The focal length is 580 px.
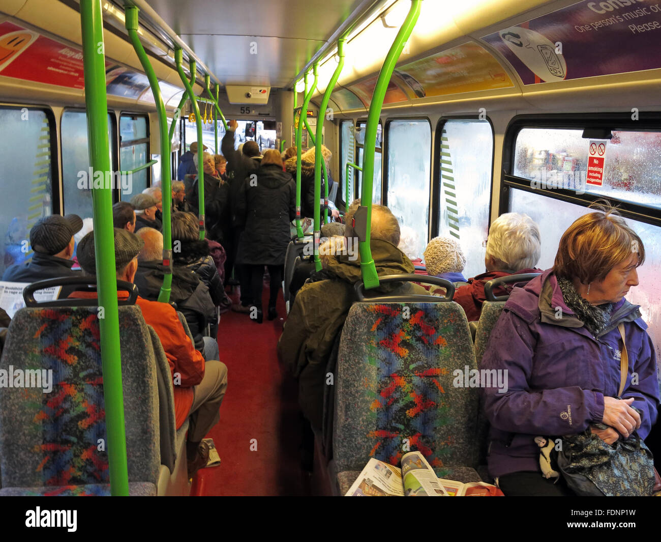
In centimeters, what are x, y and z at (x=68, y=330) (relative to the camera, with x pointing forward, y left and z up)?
(198, 89, -20)

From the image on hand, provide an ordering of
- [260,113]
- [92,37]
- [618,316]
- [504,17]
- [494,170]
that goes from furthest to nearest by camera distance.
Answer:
[260,113] → [494,170] → [504,17] → [618,316] → [92,37]

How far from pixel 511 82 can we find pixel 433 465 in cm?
225

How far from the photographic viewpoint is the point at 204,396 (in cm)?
279

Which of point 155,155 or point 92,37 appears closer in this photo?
point 92,37

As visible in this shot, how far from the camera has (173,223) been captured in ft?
12.4

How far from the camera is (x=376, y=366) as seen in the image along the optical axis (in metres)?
2.12

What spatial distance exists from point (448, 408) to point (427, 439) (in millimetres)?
143

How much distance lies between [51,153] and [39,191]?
0.31 m

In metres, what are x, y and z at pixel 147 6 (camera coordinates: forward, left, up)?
(2.50, 0.79, 1.14)

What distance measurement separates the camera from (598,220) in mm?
1865

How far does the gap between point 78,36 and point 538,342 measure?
120 inches

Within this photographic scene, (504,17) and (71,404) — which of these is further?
(504,17)

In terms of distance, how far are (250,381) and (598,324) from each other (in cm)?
309

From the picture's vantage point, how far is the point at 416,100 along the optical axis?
5.41 metres

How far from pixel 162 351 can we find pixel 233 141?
6358 mm

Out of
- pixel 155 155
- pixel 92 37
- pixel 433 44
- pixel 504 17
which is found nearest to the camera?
pixel 92 37

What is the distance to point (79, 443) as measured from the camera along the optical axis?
2.04 m

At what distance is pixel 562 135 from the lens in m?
3.31

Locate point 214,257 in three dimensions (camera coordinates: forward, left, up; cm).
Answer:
(497, 99, 11)

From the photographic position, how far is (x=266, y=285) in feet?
24.9

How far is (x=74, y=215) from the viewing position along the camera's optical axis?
3707 millimetres
